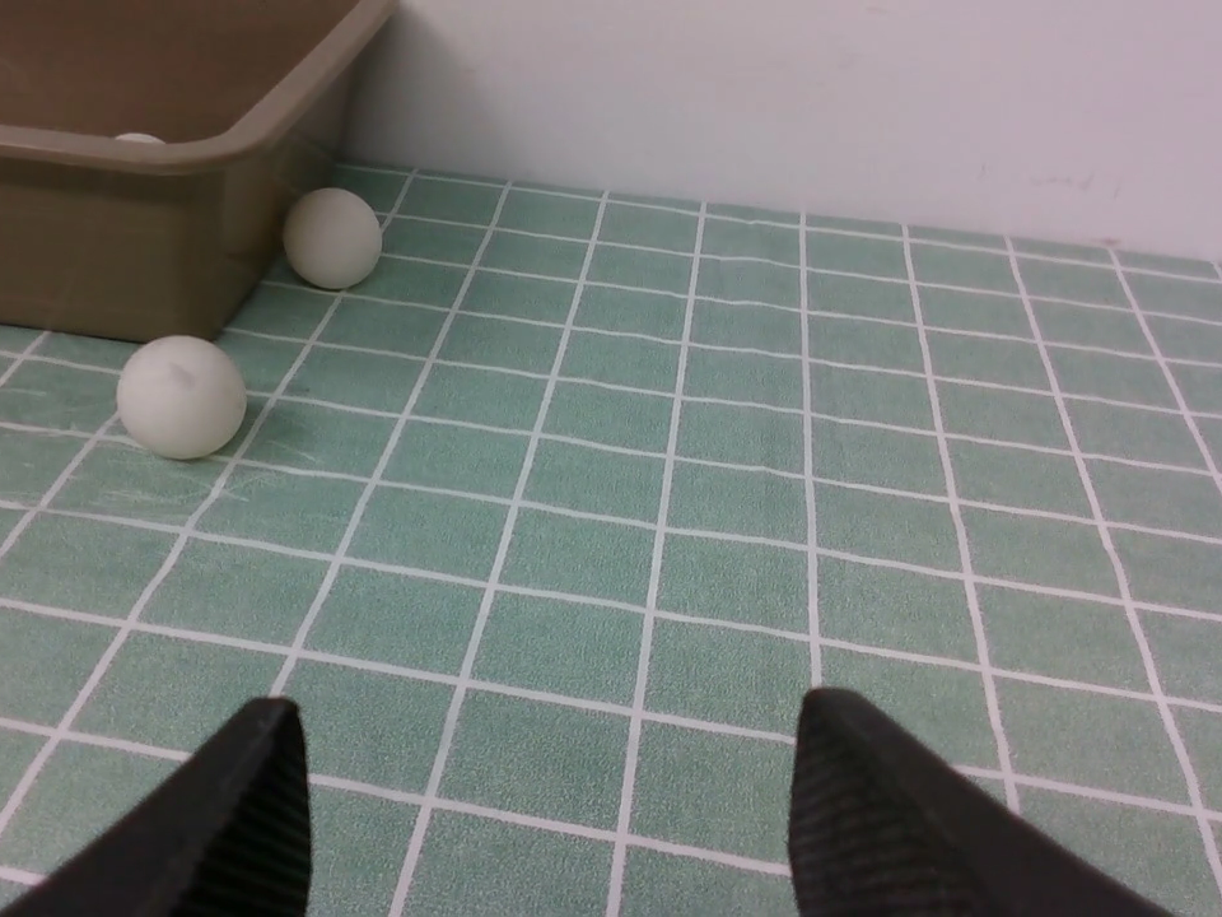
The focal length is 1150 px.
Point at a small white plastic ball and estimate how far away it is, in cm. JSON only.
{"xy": [182, 392], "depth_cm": 35.6}
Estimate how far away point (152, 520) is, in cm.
34.9
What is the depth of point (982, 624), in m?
0.332
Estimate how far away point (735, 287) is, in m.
0.488
